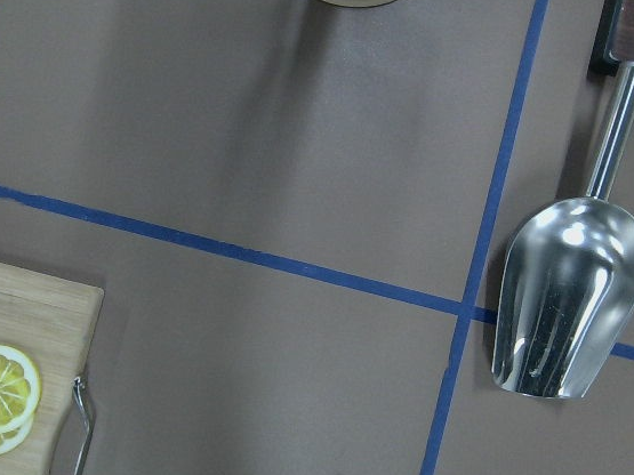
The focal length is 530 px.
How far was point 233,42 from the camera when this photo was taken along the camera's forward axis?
0.40 meters

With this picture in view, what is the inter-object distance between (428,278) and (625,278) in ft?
0.42

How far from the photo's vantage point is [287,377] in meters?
0.38

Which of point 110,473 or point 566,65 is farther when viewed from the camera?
point 566,65

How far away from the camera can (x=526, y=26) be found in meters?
0.41

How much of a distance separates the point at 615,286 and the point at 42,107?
421mm

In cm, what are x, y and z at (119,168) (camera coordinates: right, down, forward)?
(-14.5, -5.1, 38.3)

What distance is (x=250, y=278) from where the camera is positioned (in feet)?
1.26

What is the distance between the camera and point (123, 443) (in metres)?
0.37

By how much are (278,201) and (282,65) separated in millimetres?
102

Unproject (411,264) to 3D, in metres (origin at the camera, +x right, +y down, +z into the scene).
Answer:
(0.070, 0.020, 0.394)

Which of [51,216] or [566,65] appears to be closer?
[51,216]

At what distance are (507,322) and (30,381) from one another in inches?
13.05

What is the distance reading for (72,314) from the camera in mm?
359

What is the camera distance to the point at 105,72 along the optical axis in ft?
1.27

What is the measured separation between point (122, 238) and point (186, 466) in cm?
17.1

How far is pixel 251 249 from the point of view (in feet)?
1.27

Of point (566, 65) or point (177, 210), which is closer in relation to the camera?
point (177, 210)

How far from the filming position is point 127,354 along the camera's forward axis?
37.5 centimetres

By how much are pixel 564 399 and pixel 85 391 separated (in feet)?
1.15

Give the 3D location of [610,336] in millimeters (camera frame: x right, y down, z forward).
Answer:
(201, 68, 367)
